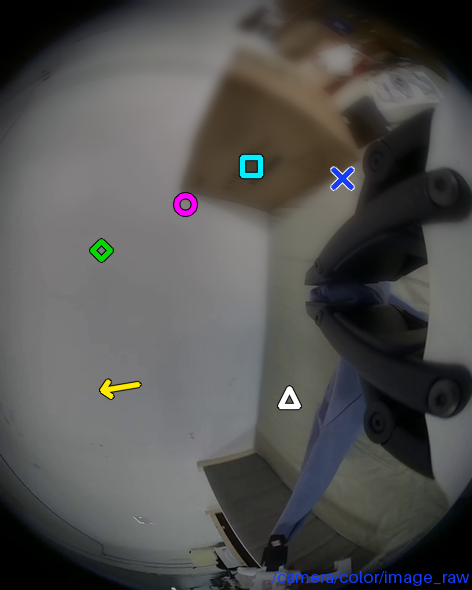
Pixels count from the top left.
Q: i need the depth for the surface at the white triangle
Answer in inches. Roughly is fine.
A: 26
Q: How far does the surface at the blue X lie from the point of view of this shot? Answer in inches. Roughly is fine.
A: 18
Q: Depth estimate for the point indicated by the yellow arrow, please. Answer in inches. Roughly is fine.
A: 22
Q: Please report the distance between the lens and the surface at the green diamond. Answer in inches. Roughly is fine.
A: 23
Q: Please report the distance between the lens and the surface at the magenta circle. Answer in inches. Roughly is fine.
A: 28
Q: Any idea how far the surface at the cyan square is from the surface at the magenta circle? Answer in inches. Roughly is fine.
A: 14
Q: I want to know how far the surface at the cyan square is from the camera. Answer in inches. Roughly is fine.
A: 21
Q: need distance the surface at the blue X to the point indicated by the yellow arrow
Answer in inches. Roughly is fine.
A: 51
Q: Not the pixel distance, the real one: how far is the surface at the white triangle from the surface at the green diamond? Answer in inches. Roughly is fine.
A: 40
